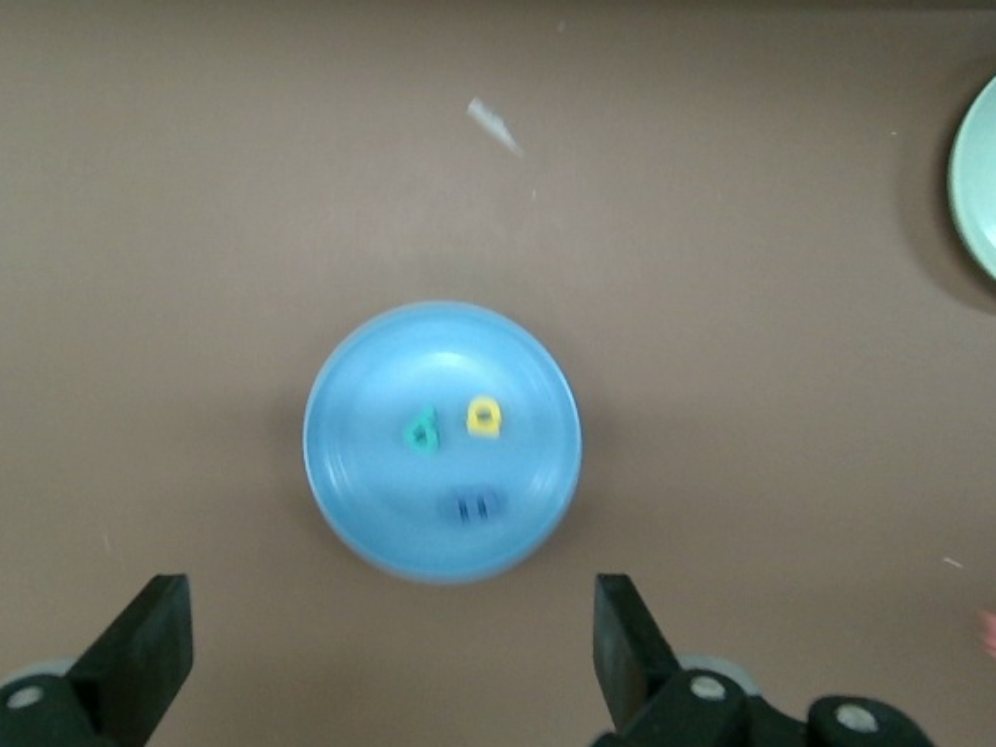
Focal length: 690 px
Moving straight along its axis, the tool tip reaches the level of the blue plate at (x=438, y=500) after 13.3 inches.
The left/right displacement of the blue plate at (x=438, y=500) relative to the tool tip is 0.4 inches right.
